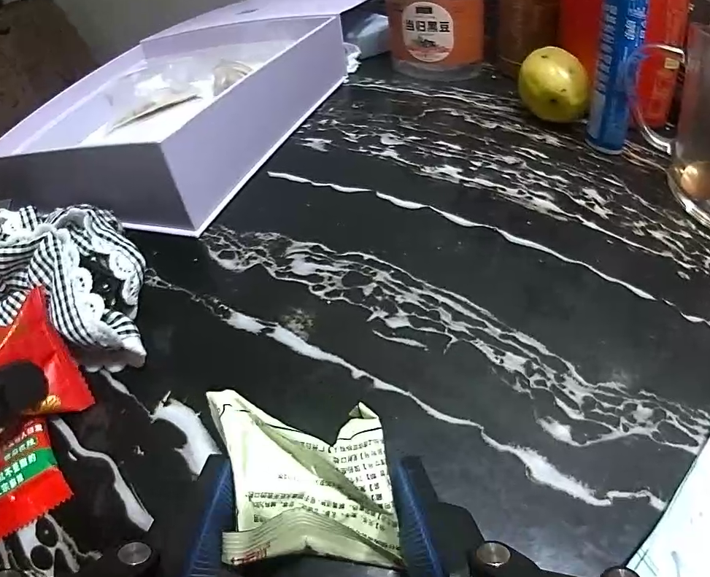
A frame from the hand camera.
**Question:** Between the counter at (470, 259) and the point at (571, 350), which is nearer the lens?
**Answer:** The point at (571, 350)

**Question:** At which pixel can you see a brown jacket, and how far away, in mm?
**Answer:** Not found

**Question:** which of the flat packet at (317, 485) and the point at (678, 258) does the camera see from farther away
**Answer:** The point at (678, 258)

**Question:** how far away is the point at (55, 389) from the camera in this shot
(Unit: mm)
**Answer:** 147 millimeters

